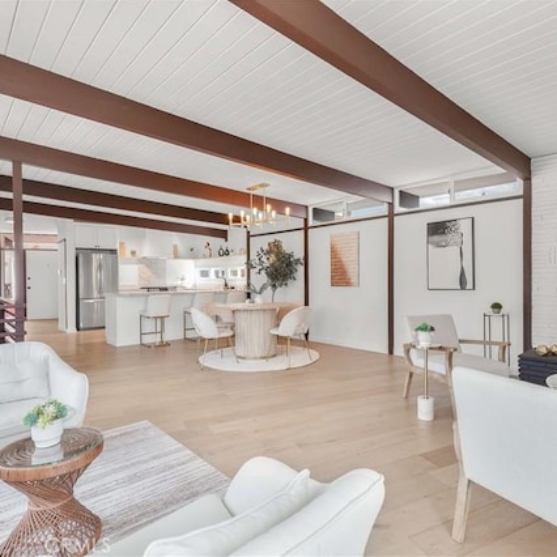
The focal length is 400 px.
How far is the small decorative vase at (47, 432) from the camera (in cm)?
190.0
